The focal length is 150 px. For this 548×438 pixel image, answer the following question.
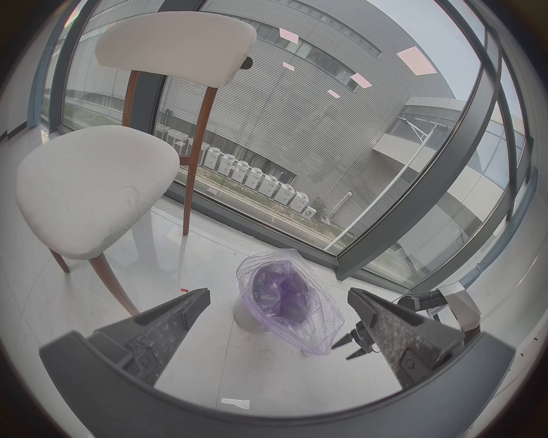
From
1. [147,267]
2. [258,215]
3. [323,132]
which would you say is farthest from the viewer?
[258,215]

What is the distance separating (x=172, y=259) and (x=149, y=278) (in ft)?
0.397

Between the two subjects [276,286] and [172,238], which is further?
[172,238]

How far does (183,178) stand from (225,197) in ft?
0.863

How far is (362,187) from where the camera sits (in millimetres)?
700

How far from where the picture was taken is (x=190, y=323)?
70 mm

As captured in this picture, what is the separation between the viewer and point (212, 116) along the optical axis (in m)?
0.550

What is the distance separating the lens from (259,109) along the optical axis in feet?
1.735

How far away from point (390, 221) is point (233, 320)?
946 millimetres

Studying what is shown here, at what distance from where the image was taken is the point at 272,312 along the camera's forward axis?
390 mm

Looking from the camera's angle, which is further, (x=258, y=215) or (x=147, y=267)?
(x=258, y=215)

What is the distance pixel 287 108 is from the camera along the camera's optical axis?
1.709 ft

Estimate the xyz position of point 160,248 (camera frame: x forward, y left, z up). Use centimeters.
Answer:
(52.7, 47.9, -12.4)

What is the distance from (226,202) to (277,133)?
0.455m

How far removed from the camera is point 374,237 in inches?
31.27

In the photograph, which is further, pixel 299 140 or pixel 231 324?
pixel 299 140

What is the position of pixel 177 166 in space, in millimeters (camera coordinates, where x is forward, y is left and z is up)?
(295, 223, 121)

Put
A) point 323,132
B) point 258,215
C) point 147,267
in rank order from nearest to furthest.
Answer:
point 147,267, point 323,132, point 258,215

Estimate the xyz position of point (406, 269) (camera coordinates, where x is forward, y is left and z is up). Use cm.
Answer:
(112.3, -130.8, -50.0)

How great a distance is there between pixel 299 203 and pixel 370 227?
498 millimetres

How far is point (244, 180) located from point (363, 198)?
64.0 cm

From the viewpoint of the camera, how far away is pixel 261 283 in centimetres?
44.8

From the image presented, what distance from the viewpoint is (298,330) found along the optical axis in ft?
1.152
